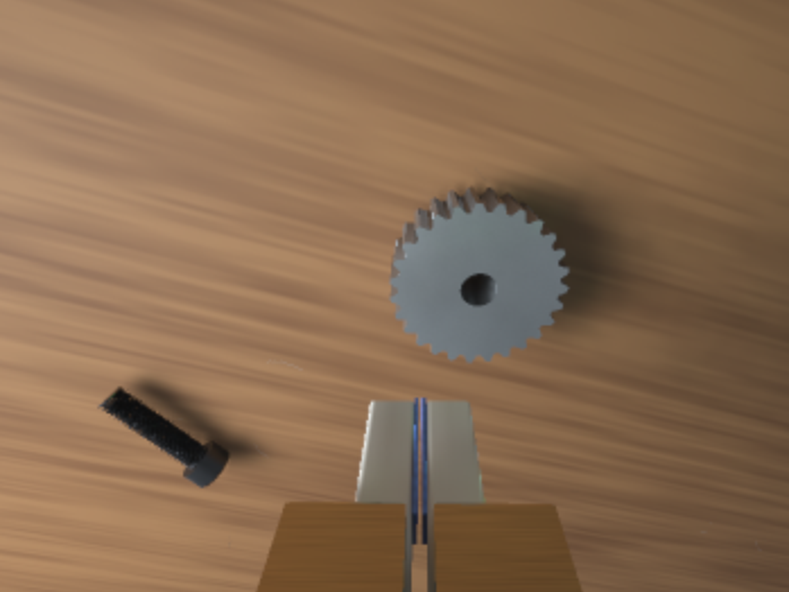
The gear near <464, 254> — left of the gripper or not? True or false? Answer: False
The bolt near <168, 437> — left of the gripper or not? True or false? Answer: True
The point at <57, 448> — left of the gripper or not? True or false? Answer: True
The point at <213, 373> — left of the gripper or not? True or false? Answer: True
